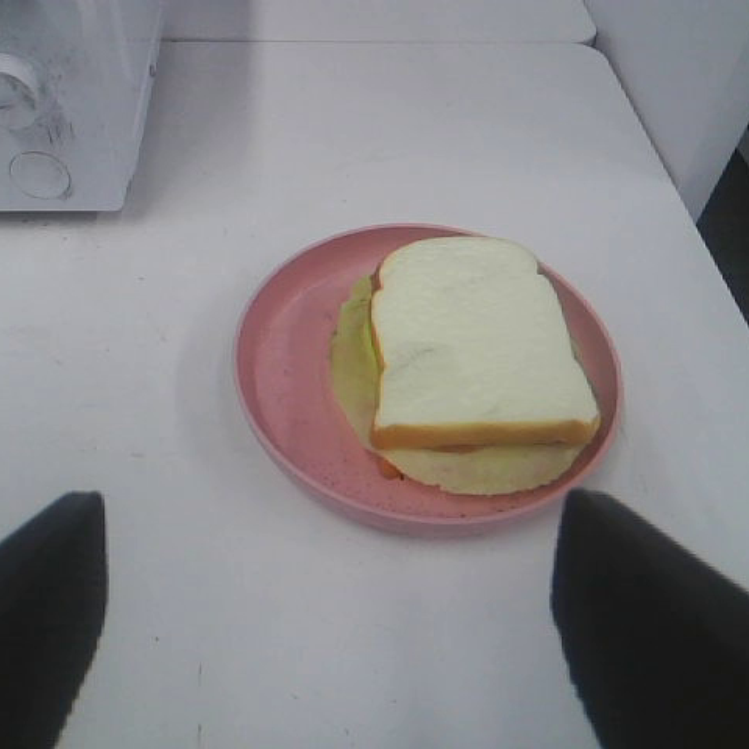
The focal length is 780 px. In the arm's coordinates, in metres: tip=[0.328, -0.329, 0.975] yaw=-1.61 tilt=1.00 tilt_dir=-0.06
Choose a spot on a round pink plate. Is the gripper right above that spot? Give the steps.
Round pink plate: at (287, 392)
Going straight down, the gripper lands: below the image
Offset right in the image ≈ -0.012 m
Offset up in the image ≈ 0.195 m
Image right, in the arm's axes = (cos(yaw), sin(yaw)) = (cos(-1.61), sin(-1.61)) = (-0.039, -0.999)
Image up, in the arm's axes = (-sin(yaw), cos(yaw)) = (0.999, -0.039)
Move = offset right × image right + offset up × image up = -0.012 × (-0.039, -0.999) + 0.195 × (0.999, -0.039) = (0.195, 0.004) m
New position = tip + move = (0.328, -0.329) + (0.195, 0.004) = (0.523, -0.325) m
Length of the move = √(0.195² + 0.004²) = 0.195 m
Lined up (within 0.02 m)? 0.195 ≥ 0.02, so no
